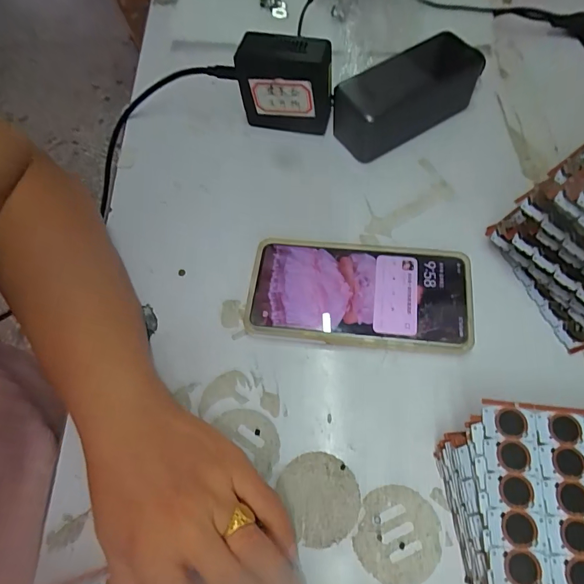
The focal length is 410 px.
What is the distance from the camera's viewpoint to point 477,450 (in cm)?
22.6

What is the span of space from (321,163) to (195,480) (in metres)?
0.308

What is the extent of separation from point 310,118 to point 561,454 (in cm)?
32.5

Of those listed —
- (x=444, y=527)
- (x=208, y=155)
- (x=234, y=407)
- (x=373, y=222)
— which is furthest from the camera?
(x=208, y=155)

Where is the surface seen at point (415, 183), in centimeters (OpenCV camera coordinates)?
(11.3, -9.9, 37.1)

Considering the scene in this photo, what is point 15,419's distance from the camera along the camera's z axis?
26.8cm

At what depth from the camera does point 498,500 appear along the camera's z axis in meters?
0.212

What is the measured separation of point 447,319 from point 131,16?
2.214 feet

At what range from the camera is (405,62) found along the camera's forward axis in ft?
1.232

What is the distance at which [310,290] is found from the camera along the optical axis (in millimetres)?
311

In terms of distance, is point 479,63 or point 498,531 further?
point 479,63

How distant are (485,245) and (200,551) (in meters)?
0.297

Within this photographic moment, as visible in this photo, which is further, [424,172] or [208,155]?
[208,155]

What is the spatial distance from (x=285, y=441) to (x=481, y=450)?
12.3cm

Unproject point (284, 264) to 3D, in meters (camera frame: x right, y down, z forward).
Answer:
(-0.006, -0.021, 0.322)

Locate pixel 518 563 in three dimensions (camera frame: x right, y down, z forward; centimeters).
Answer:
(11.7, 14.0, 19.9)

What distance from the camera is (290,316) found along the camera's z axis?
30.0 cm

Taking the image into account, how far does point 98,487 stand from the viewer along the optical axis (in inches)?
9.02

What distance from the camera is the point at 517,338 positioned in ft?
0.965

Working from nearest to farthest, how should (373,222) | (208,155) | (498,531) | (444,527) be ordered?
(498,531) < (444,527) < (373,222) < (208,155)

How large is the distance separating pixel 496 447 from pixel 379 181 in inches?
10.05

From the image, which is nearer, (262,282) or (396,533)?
(396,533)

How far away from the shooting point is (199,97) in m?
0.398
